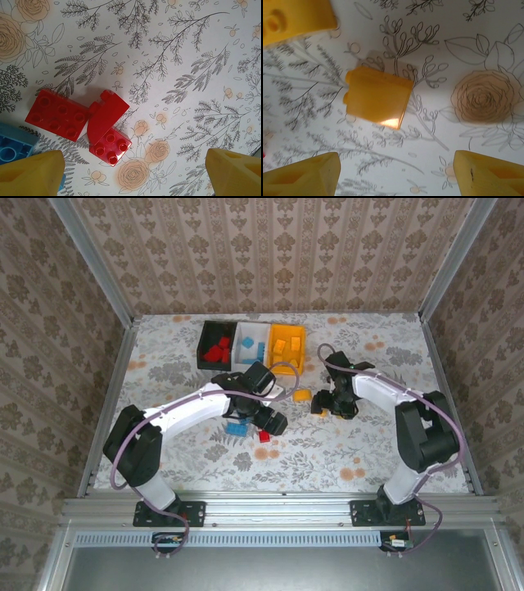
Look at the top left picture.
<question>How distant is the flat red lego at (57, 115) from the gripper fingertips?
[A] 136 mm
[B] 34 mm
[C] 54 mm
[D] 86 mm</question>
<answer>D</answer>
<question>How distant is the blue lego at (12, 149) from the gripper fingertips?
[A] 441 mm
[B] 222 mm
[C] 876 mm
[D] 112 mm</question>
<answer>D</answer>
<question>How distant is the small red brick at (111, 146) from the gripper fingertips?
[A] 15 mm
[B] 69 mm
[C] 7 mm
[D] 32 mm</question>
<answer>B</answer>
